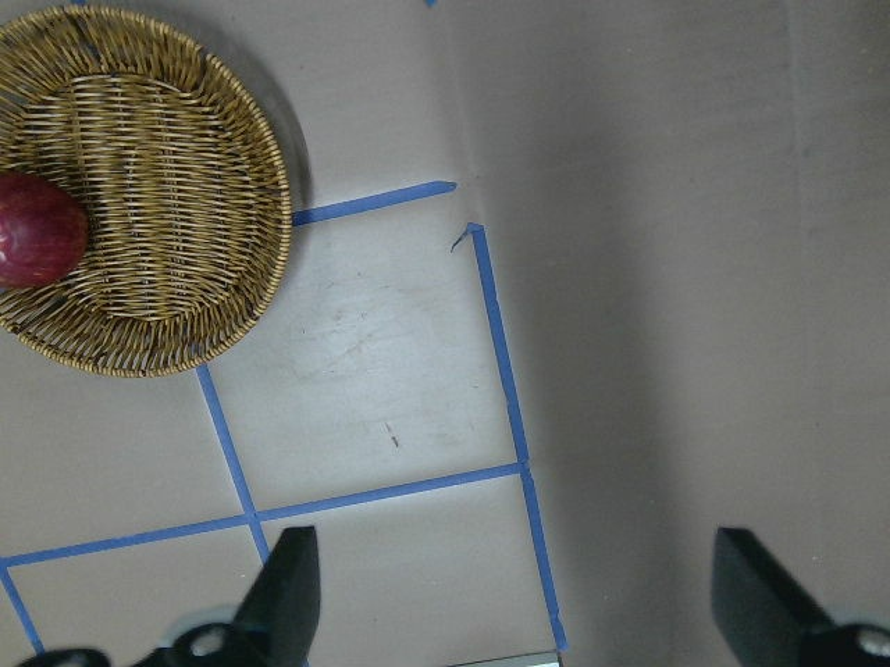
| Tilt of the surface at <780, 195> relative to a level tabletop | 0° |
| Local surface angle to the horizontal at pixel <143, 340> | 44° |
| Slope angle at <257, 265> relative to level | 43° |
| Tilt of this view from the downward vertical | 17° |
